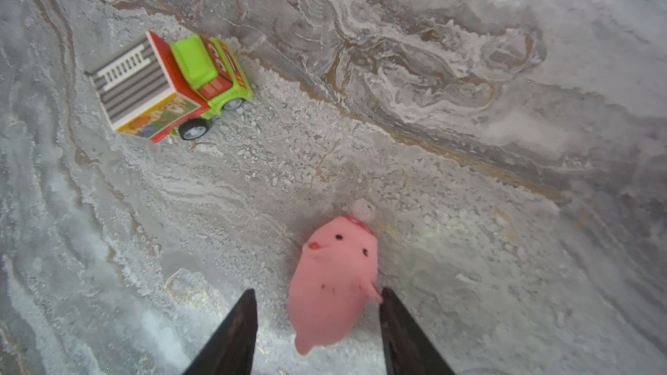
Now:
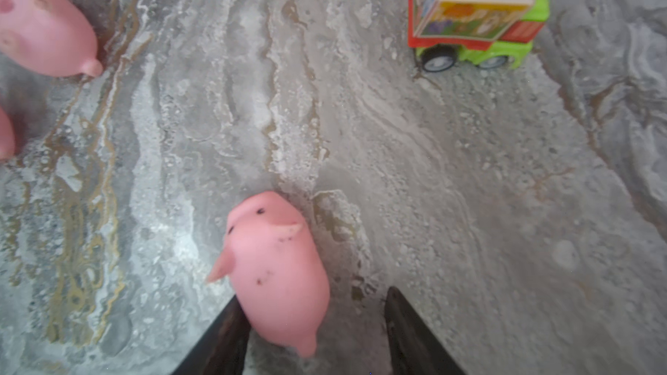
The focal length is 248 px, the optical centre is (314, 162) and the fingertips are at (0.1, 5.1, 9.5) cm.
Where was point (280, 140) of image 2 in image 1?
[123, 259]
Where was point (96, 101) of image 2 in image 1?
out of view
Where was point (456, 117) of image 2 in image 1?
[236, 158]
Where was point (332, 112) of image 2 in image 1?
[148, 214]
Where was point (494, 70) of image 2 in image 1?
[246, 103]
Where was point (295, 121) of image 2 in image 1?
[126, 237]
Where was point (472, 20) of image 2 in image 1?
[161, 115]
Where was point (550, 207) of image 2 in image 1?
[335, 181]
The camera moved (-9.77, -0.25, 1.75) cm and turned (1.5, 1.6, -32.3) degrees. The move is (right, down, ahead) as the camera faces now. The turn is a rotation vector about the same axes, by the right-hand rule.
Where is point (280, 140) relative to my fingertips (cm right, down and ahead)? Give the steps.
Match in image 1: (123, 259)
Lens distortion: small
Without the rotation = (123, 259) rotated by (-1.5, -1.6, 32.3) degrees = (86, 146)
Parallax in x = 86 - 280 = -194 px
Pixels from centre = 86 - 314 = -228 px
Depth = (focal length * move right - pixels from centre * move ahead) / parallax = (248 * (-9.77) - (-228) * 1.75) / (-194) = (-2422.96 - (-399)) / (-194) = -2023.96 / (-194) = 10.4 cm
Right of the camera = (x - centre x) * depth / focal length = (280 - 314) * 10.4 / 248 = -1.4 cm
Down from the camera = (y - centre y) * depth / focal length = (140 - 162) * 10.4 / 248 = -0.9 cm
From the fingertips = (right, down, depth) - fingertips = (-1.4, -0.9, 10.4) - (0.1, 5.1, 9.5) = (-1.5, -6.0, 0.9) cm
Between the fingers? no
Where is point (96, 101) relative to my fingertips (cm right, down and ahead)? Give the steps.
Match in image 1: out of view, so can't triangulate
Depth ~ 10.9 cm
Right of the camera ~ -9.6 cm
Down from the camera ~ -2.5 cm
From the fingertips = (right, down, depth) - fingertips = (-9.6, -2.5, 10.9) - (0.1, 5.1, 9.5) = (-9.7, -7.6, 1.4) cm
Between the fingers? no
